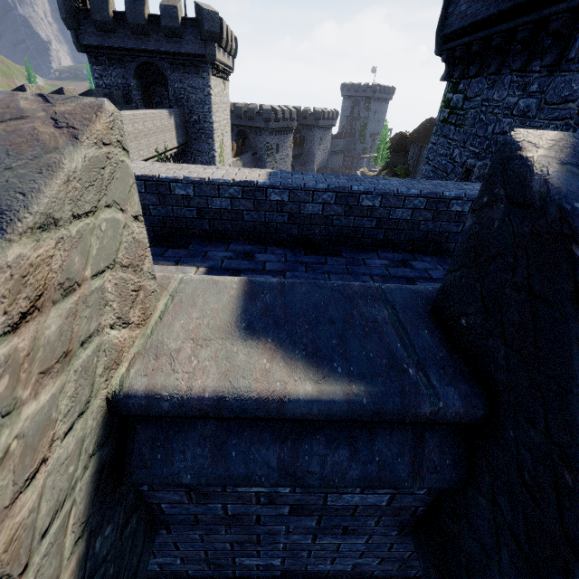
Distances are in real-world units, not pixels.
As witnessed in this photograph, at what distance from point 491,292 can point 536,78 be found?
8914mm

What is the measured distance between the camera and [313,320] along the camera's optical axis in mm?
1635

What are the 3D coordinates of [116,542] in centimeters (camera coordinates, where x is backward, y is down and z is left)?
(-131, 115, 78)

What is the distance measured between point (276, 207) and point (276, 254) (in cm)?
78

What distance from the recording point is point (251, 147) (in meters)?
51.0

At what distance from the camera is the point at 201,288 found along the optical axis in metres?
1.84

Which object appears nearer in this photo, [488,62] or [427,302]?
[427,302]

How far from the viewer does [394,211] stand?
4.82 metres

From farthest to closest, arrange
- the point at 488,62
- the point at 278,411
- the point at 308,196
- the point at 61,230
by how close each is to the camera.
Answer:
the point at 488,62 > the point at 308,196 > the point at 278,411 > the point at 61,230

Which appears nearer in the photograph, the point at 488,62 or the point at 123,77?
the point at 488,62

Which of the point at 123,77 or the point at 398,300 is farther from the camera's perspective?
the point at 123,77

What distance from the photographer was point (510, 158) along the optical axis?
1208 millimetres

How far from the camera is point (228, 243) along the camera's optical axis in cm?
495

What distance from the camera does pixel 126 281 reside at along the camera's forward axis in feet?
4.27

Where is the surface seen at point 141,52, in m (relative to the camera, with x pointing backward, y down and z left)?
(-23.09, -18.94, 11.80)

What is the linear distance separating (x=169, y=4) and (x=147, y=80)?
19.6 ft

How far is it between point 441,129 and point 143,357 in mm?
13045

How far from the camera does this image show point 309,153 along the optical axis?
218 feet

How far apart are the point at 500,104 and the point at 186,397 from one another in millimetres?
10654

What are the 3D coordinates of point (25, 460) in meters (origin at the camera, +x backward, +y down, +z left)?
(-0.81, 0.47, 0.73)

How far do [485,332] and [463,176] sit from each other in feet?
31.7

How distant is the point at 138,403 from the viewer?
1187 millimetres

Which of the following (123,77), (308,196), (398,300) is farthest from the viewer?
(123,77)
